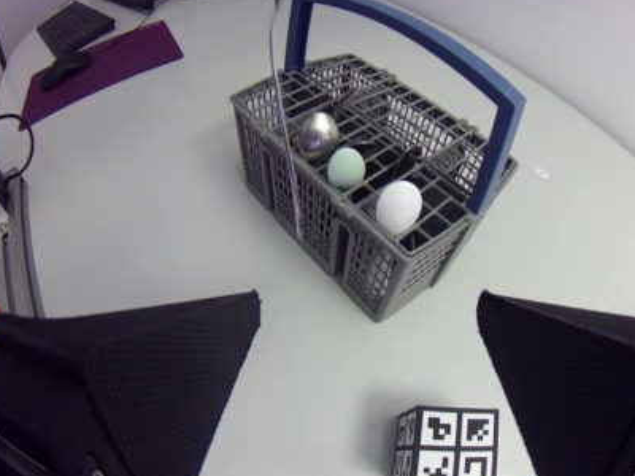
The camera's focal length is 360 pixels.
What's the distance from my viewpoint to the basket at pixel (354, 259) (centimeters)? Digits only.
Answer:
27.3
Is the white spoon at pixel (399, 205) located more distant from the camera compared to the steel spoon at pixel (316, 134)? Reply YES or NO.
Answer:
NO
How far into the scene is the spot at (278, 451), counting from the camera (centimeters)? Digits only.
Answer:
24.9
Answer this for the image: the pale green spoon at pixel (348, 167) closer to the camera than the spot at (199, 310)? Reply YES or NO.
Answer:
NO
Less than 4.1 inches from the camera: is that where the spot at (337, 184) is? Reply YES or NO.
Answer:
NO
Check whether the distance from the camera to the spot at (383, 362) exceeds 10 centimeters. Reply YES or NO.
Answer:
YES
